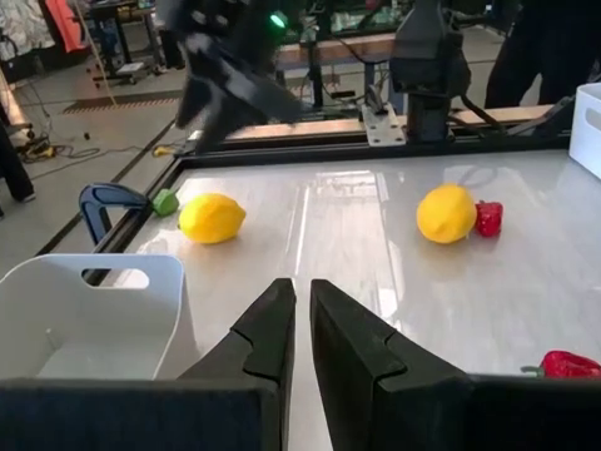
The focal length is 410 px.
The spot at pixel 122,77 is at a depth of 4.9 meters.
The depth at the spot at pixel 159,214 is 0.5 meters.
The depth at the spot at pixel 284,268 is 0.4 meters.
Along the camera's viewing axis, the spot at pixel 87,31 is 4.4 meters out.
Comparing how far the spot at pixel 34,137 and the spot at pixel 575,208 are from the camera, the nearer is the spot at pixel 575,208.
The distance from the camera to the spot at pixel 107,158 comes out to 3.0 meters.
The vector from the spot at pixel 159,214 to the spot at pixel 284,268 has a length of 0.2 meters.
